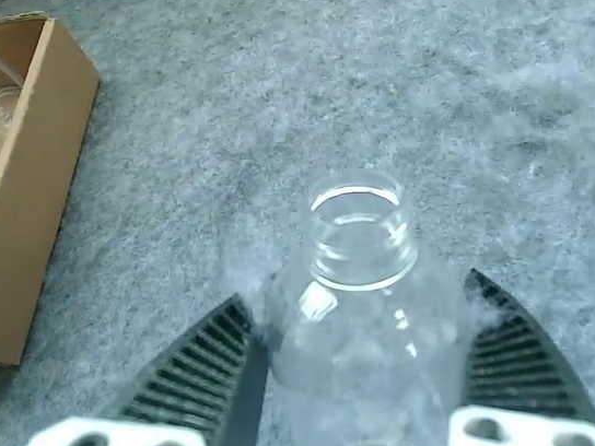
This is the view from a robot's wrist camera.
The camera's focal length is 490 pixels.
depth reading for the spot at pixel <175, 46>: 10.3 in
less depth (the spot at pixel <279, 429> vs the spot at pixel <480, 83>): the spot at pixel <279, 429>
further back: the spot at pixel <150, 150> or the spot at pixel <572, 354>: the spot at pixel <150, 150>
